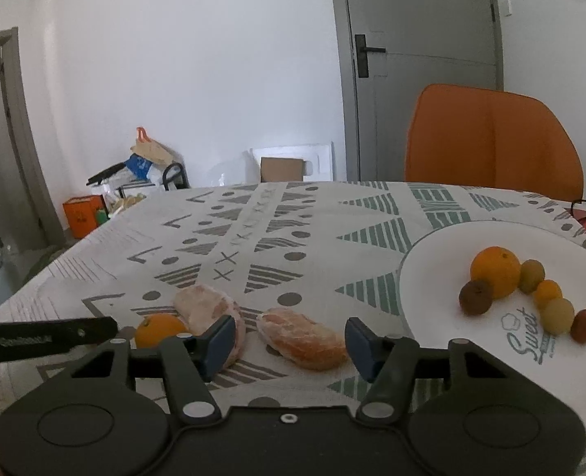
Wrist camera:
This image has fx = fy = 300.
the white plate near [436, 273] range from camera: 8 inches
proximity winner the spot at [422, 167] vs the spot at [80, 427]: The spot at [80, 427]
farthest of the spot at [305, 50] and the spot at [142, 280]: The spot at [305, 50]
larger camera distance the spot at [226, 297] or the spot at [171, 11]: The spot at [171, 11]
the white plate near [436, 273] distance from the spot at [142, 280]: 10 inches
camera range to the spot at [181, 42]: 58 inches
